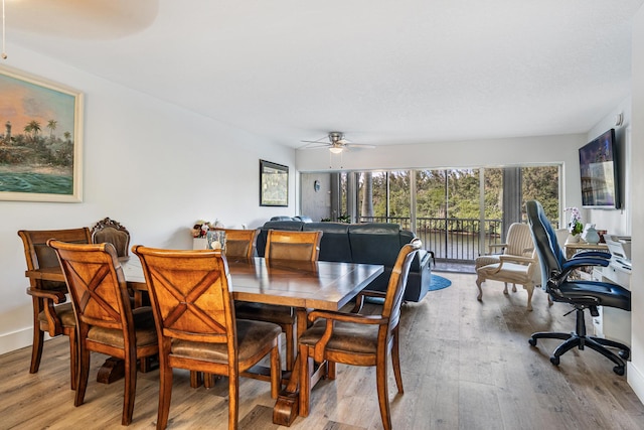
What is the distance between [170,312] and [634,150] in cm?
290

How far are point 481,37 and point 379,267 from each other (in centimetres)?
182

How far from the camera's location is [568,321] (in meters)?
3.50

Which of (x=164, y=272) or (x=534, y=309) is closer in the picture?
(x=164, y=272)

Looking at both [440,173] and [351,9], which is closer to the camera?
[351,9]

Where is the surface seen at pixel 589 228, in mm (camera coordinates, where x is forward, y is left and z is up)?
(3975, -3021, -148)

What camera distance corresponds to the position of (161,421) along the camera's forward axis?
5.59ft

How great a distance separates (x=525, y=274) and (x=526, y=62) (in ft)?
7.44

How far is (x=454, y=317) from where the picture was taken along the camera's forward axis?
11.9ft

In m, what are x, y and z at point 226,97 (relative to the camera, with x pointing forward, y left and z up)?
(4.00, 1.08, 1.34)

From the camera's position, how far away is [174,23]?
2387mm

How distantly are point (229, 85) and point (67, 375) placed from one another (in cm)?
282

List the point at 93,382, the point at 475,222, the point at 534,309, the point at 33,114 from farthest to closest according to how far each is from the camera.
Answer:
the point at 475,222
the point at 534,309
the point at 33,114
the point at 93,382

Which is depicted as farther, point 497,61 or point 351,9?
point 497,61

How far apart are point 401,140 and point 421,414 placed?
5.09 meters

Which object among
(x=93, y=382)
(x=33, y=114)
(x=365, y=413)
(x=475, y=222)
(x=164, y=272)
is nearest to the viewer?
(x=164, y=272)

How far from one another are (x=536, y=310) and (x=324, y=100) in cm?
335

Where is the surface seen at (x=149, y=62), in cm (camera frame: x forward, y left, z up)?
(306, 150, 132)

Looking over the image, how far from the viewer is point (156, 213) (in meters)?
4.03

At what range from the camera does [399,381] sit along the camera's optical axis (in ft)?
6.99

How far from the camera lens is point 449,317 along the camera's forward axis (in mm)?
3633

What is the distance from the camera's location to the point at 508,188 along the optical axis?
22.0ft

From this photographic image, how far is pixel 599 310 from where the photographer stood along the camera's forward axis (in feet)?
10.1
